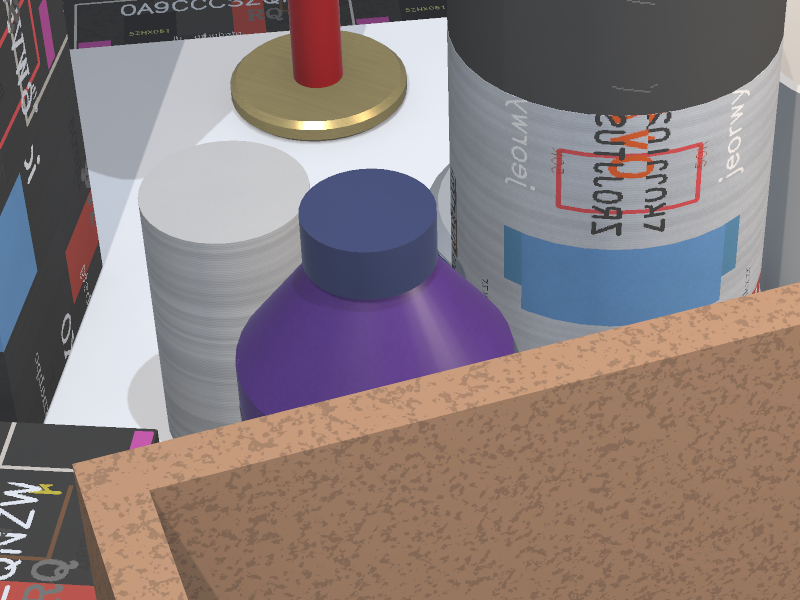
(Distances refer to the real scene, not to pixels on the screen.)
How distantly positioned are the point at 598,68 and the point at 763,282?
0.598ft

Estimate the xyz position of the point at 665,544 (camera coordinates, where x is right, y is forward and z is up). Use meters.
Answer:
(0.059, 0.479, -0.055)

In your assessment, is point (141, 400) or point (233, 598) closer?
point (233, 598)

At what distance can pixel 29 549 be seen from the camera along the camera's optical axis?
522 millimetres

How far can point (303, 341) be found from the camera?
47.0 centimetres

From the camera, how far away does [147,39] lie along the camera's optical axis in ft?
7.832

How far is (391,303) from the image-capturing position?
18.27 inches

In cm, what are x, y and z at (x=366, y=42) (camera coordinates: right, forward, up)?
(-1.2, 74.4, 8.9)

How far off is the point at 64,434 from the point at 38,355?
0.053 meters

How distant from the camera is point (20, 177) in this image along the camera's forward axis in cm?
57.4

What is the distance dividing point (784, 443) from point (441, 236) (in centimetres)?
17.1

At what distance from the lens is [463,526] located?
17.86 inches

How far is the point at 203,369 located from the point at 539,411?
0.155 metres

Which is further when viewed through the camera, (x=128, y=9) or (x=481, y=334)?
(x=128, y=9)

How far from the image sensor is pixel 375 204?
46.6 cm

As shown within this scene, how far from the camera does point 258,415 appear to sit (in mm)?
478

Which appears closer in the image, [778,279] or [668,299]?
[668,299]

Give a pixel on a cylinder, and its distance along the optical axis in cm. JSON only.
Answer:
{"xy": [215, 265], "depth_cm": 54.7}
